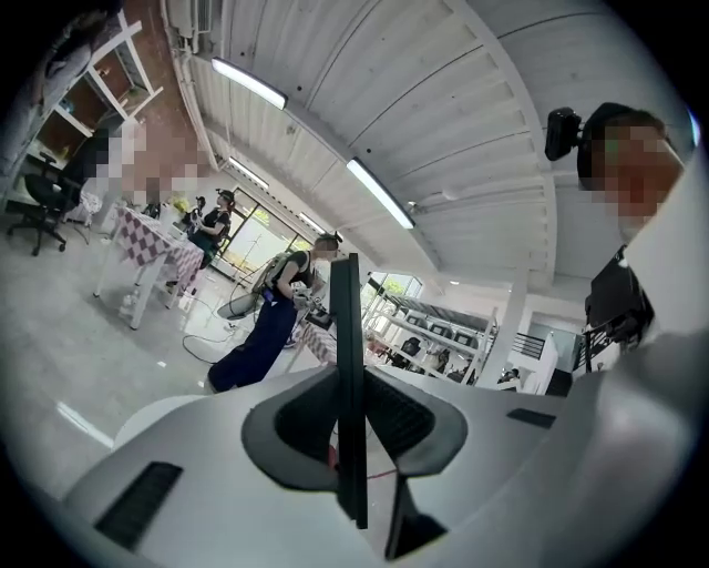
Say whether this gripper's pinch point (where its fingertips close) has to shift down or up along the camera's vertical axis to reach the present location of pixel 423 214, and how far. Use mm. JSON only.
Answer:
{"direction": "up", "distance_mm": 1134}

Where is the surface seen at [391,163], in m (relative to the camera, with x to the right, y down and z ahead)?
(0.523, -1.544, 1.813)

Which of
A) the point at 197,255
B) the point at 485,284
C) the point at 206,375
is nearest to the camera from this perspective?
the point at 206,375

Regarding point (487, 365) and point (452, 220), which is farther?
point (452, 220)

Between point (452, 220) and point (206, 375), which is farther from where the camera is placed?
point (452, 220)

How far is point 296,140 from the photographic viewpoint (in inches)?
84.71

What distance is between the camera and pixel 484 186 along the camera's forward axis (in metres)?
1.344

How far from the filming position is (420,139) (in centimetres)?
132.1

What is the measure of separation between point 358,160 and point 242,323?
2.953 metres

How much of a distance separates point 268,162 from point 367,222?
2.604m

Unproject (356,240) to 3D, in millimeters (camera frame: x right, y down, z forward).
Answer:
(151, -1189, 4306)

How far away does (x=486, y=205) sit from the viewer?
1517mm

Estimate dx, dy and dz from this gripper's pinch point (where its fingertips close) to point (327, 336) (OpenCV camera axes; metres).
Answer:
(-0.255, 0.499, 1.627)

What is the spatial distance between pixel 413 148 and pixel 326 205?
2.581 m

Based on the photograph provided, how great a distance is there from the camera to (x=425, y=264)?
3571 mm

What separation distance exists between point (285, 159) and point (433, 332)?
4.095 meters

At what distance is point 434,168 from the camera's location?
1.542m

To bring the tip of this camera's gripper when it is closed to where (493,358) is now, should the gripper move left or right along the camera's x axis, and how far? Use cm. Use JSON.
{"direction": "right", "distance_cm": 178.6}

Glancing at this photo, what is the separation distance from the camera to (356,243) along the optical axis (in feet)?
14.204

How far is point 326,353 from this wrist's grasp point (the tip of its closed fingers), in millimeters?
1276

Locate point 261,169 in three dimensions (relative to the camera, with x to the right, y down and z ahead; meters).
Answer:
(-1.936, -2.549, 2.978)

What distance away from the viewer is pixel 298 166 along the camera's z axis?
2.815 meters

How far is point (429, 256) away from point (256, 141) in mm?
4159

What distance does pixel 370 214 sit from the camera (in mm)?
3125

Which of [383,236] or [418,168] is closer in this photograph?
[418,168]

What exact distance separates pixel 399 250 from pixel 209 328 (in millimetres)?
3781

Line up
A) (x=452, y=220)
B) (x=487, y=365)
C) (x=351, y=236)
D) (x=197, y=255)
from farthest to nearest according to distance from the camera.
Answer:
(x=351, y=236) → (x=452, y=220) → (x=487, y=365) → (x=197, y=255)
